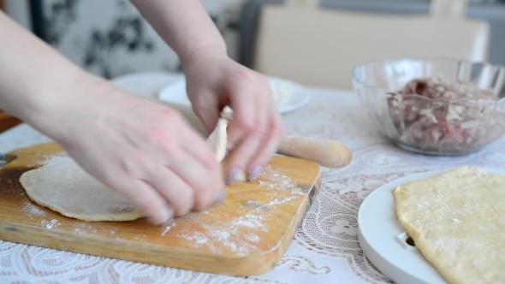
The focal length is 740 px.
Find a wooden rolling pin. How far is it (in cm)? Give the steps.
Pixel: (316, 150)
Opposite edges: (281, 144), (351, 157)
Size in the image = √((351 − 281)² + (157 − 144)²) = 71 px
Actual size ≈ 7.9 cm
Depth = focal length × actual size ÷ size in the image = 740 × 7.9 ÷ 71 = 82.3 cm
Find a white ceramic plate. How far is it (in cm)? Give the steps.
Pixel: (279, 87)
Opposite edges: (159, 92), (310, 96)
Size in the image = √((310 − 159)² + (96 − 92)²) = 151 px
Actual size ≈ 22.2 cm
Depth = focal length × actual size ÷ size in the image = 740 × 22.2 ÷ 151 = 108.8 cm
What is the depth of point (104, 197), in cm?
72.2
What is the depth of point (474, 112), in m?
0.835
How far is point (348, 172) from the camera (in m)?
0.837
